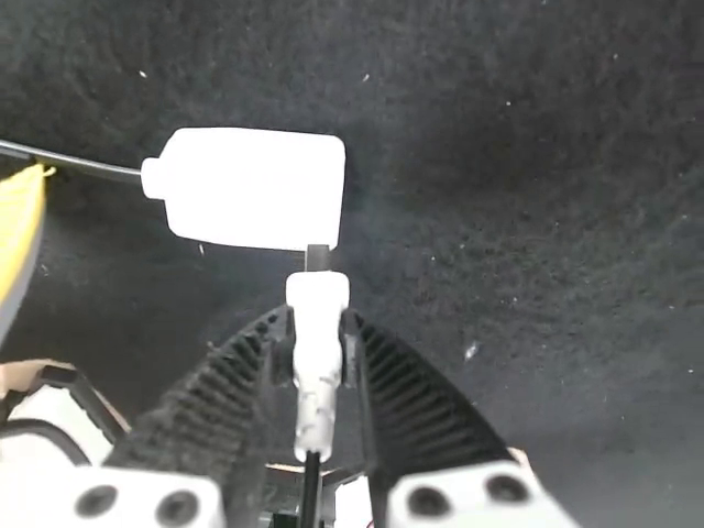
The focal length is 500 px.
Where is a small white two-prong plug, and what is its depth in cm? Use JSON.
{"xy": [317, 364], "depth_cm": 12.2}
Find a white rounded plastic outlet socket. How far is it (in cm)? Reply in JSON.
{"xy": [251, 187], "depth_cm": 13.4}
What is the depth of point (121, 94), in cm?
13.4
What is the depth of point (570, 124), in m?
0.140
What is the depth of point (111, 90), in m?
0.133
